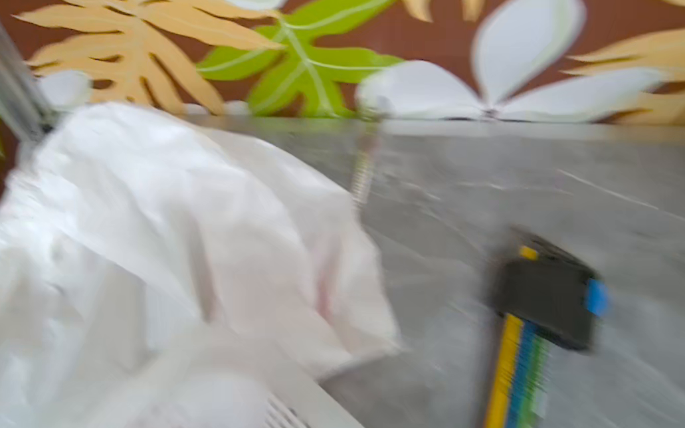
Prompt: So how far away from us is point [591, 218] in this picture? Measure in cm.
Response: 39.2 centimetres.

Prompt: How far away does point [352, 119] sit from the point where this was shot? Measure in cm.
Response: 45.3 centimetres.

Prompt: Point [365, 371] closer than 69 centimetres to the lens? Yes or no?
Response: Yes.

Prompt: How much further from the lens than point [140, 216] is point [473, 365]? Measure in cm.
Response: 12.1 centimetres.

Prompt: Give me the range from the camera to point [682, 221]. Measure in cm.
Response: 39.4 centimetres.

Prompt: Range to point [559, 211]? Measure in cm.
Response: 39.5 centimetres.

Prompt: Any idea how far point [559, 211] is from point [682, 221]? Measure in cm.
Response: 7.7 centimetres.

